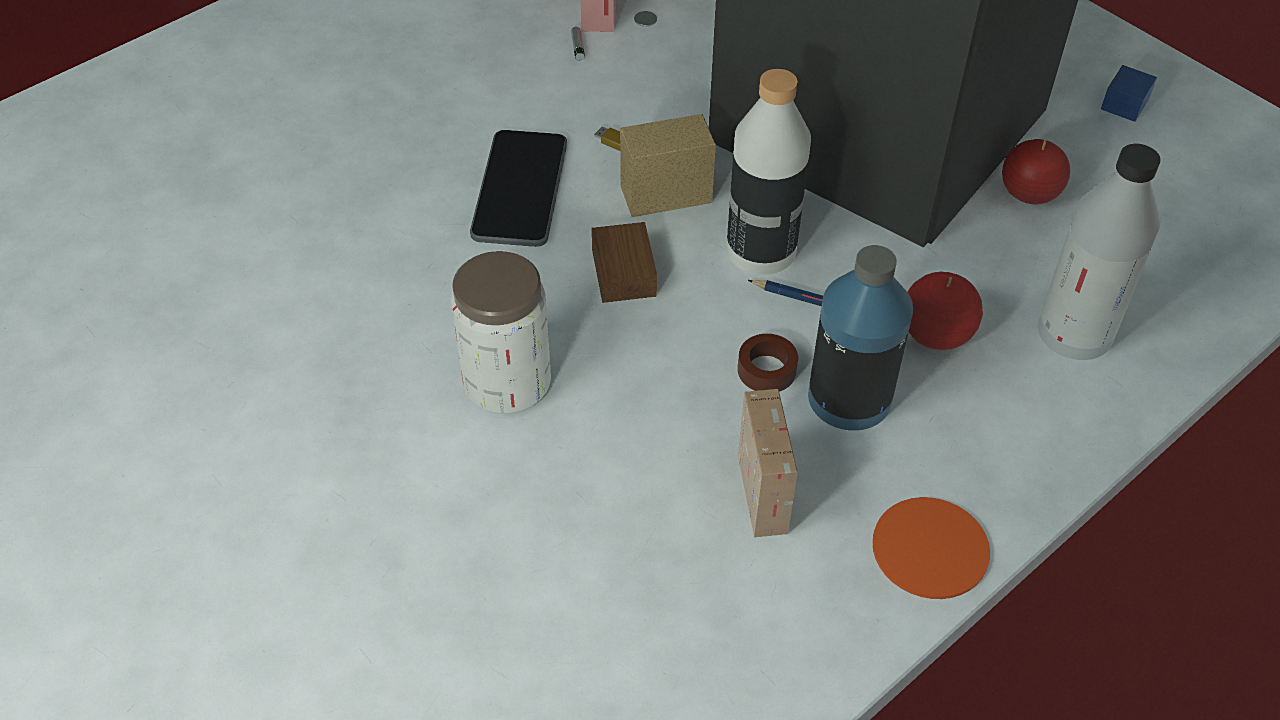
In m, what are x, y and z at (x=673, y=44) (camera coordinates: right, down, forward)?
(0.035, -0.330, 1.488)

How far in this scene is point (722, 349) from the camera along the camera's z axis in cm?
122.3

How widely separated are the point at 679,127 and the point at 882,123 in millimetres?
184

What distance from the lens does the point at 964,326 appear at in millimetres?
1184

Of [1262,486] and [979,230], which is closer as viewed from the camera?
[979,230]

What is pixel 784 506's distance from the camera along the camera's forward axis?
3.519 feet

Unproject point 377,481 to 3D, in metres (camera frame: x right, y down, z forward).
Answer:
(-0.210, 0.097, 1.134)

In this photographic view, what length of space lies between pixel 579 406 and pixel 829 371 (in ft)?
0.690

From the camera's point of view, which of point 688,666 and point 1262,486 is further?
point 1262,486

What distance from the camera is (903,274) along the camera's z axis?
1281mm

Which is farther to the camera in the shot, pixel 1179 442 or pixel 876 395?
pixel 1179 442

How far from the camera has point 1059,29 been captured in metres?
1.317

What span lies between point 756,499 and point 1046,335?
32.7 cm

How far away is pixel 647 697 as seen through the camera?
101.7cm

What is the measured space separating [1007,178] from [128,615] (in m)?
0.847

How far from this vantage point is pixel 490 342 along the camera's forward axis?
110.2cm

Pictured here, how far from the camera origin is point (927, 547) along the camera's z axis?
1.093 metres
